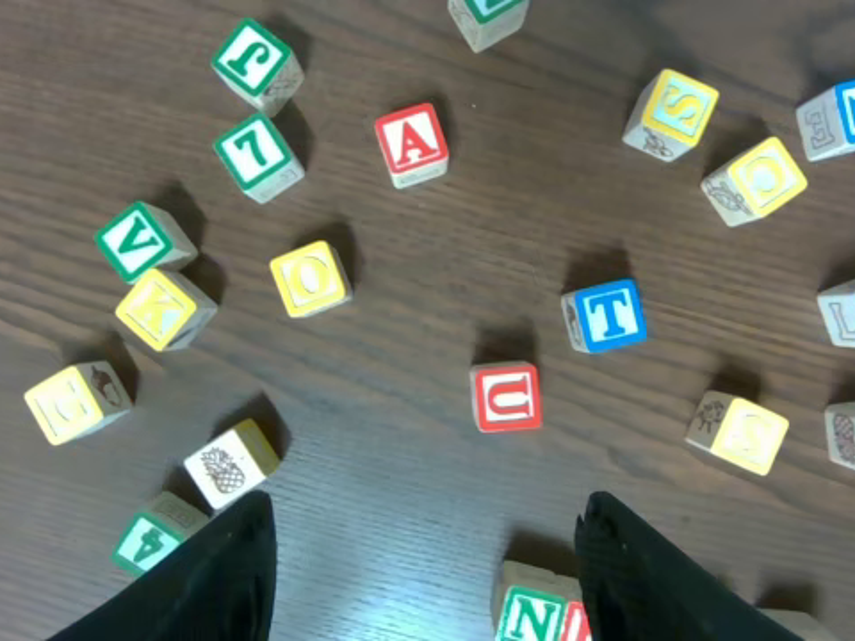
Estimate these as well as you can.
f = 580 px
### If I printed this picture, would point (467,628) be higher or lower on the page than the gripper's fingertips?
lower

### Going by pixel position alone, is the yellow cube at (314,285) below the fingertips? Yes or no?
no

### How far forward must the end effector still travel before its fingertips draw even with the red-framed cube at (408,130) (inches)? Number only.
8.7

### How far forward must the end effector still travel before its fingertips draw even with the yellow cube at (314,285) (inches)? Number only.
7.4

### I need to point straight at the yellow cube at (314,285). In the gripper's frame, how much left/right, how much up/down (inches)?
left: 2.0; down: 1.4

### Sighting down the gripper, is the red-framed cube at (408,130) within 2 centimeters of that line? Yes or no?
no

